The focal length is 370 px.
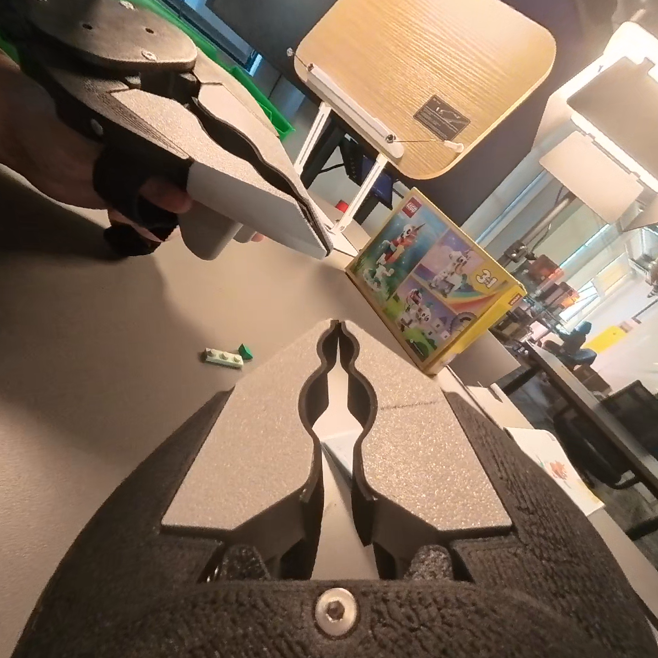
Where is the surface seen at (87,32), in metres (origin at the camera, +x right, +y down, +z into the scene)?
(-0.097, -0.118, 0.162)

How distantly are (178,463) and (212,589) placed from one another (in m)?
0.031

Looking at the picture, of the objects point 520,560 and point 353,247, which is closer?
point 520,560

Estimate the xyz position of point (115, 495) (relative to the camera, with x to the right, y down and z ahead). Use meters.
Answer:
(-0.041, 0.032, 0.070)

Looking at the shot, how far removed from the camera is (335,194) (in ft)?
9.070

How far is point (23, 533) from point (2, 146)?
19.1cm

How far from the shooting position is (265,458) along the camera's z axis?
76 millimetres

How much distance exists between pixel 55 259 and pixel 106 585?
7.98 inches

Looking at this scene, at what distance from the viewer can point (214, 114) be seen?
0.179m

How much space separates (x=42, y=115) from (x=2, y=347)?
112 millimetres

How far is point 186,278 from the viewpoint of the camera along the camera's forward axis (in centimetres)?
27.0

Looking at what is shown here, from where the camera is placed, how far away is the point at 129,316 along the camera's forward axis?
0.207m

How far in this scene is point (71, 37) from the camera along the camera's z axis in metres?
0.155

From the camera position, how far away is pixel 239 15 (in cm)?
121.2

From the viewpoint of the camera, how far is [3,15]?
0.503 ft

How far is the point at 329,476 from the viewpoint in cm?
20.8

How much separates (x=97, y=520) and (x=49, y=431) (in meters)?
0.095

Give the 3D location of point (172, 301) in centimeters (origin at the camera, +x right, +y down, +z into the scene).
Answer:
(-9.9, -1.6, 24.1)

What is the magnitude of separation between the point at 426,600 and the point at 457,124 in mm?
567
